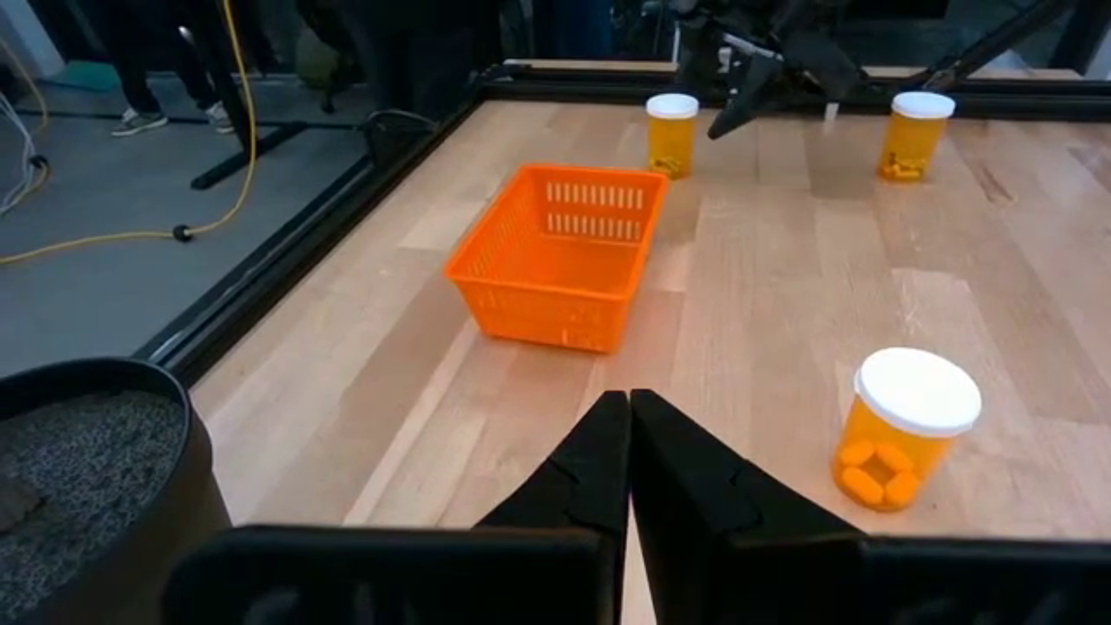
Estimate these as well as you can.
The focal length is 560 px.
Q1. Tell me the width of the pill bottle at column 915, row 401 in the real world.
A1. approx. 44 millimeters

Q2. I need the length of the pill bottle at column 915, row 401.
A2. approx. 75 millimeters

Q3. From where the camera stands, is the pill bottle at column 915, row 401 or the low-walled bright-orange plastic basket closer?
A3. the pill bottle

